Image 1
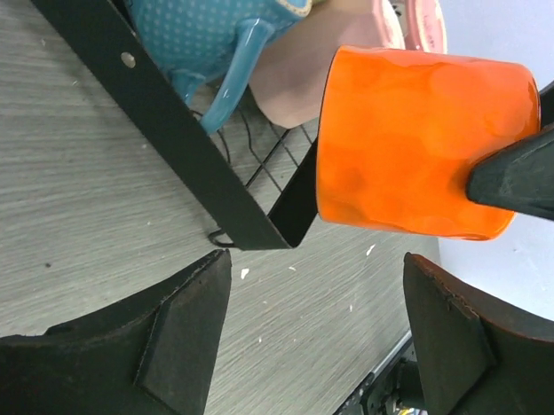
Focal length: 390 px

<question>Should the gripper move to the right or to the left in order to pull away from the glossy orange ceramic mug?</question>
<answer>left</answer>
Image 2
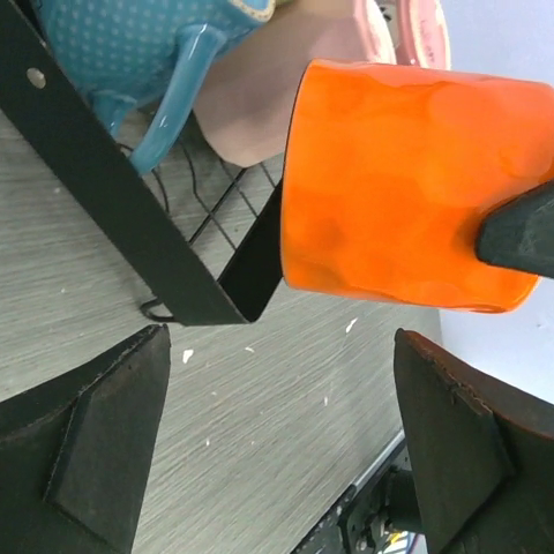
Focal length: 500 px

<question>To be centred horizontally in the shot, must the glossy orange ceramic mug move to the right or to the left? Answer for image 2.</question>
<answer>left</answer>
